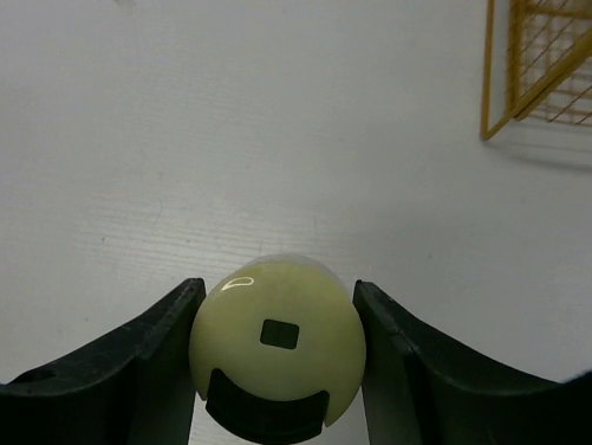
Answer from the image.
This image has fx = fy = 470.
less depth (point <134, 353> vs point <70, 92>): point <134, 353>
